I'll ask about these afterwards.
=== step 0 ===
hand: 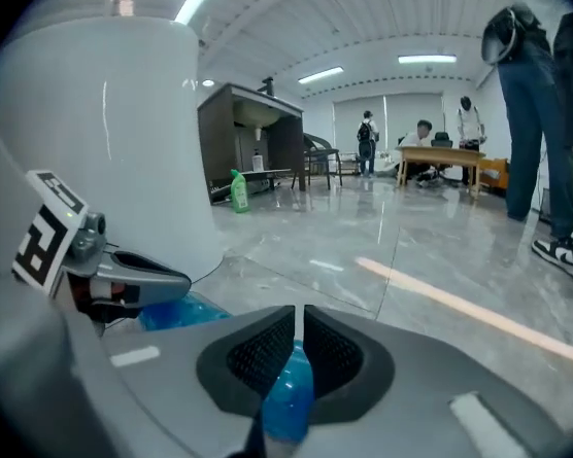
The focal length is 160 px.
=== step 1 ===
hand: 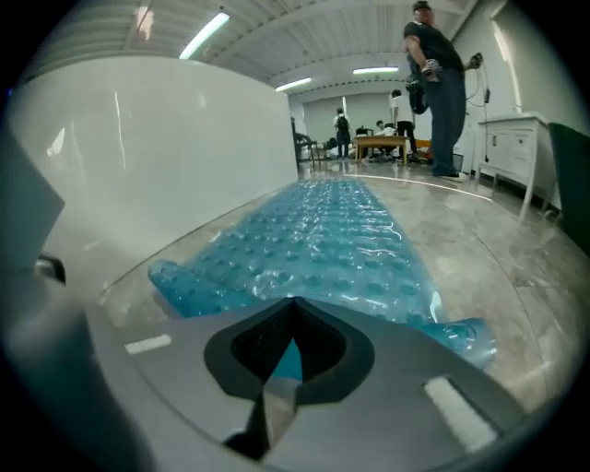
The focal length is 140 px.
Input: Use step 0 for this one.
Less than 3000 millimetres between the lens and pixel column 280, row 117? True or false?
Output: true
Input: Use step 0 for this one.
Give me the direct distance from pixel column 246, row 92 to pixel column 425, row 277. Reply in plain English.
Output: I'd say 1245 millimetres.
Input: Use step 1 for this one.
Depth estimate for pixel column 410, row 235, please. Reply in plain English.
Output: It's 232 millimetres away.
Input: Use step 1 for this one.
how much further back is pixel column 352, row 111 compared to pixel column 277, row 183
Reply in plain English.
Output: Around 3203 millimetres, I think.
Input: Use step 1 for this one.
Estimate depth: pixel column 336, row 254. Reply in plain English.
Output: Close to 217 millimetres.
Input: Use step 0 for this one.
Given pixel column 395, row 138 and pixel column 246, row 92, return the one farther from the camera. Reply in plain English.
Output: That's pixel column 395, row 138.
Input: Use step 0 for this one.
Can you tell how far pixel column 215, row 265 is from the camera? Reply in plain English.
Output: It's roughly 355 millimetres from the lens.
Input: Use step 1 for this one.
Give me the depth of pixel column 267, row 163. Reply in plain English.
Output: The camera is 638 millimetres from pixel column 267, row 163.
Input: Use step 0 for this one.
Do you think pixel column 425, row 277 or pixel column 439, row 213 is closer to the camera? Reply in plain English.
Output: I'd say pixel column 425, row 277.
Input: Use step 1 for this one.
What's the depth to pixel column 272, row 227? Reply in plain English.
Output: 332 millimetres.
